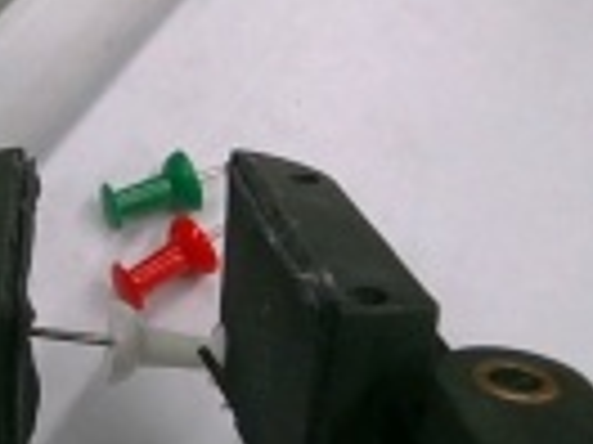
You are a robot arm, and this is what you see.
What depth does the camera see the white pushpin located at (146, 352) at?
5.0 inches
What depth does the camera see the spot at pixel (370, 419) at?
3.1 inches
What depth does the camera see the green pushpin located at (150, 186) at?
5.4 inches
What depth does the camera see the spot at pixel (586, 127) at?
6.8 inches
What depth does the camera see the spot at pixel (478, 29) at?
7.0 inches
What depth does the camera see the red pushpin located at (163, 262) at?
5.2 inches
